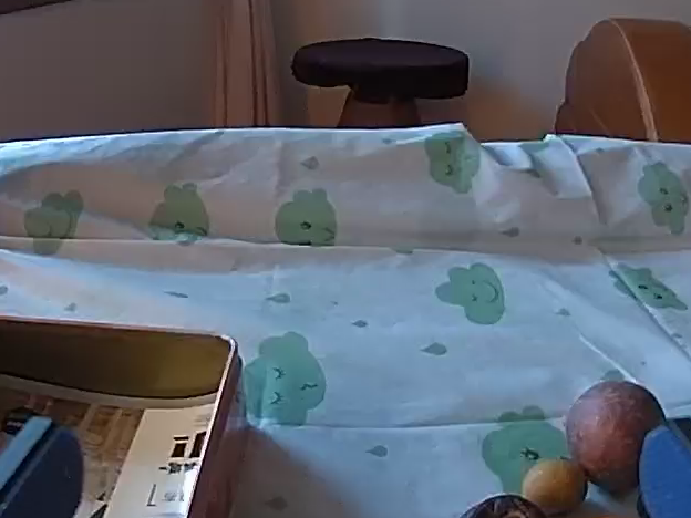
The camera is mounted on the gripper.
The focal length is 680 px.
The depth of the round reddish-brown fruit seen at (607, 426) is 250 millimetres.
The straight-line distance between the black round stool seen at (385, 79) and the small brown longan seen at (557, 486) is 1927 millimetres.
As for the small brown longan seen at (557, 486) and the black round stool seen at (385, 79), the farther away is the black round stool.
